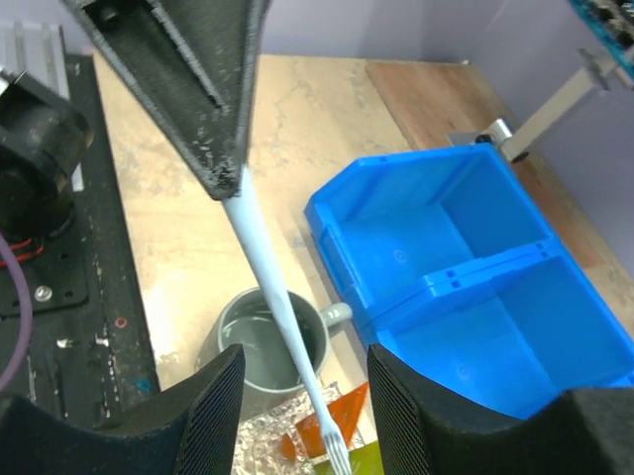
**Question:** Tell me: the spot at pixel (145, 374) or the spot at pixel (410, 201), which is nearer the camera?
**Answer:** spot at pixel (145, 374)

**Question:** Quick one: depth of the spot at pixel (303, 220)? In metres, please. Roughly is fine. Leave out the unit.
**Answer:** 0.52

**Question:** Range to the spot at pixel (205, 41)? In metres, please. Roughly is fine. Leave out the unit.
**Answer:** 0.16

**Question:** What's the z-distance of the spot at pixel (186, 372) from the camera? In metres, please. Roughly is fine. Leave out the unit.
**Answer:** 0.39

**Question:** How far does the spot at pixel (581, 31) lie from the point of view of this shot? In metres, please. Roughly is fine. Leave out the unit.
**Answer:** 0.70

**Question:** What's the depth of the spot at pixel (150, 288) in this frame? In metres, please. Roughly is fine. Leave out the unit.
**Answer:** 0.42

